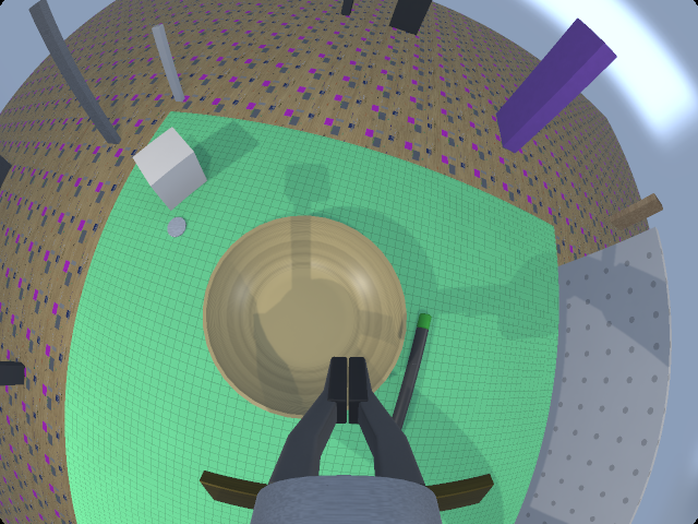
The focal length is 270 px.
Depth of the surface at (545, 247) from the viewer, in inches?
12.5 in.

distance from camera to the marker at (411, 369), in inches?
8.9 in.

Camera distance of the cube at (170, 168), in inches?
7.6 in.

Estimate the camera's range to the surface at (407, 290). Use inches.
10.1 in.

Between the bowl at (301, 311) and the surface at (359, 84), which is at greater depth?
The surface at (359, 84).

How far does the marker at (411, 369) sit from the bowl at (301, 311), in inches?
4.4 in.

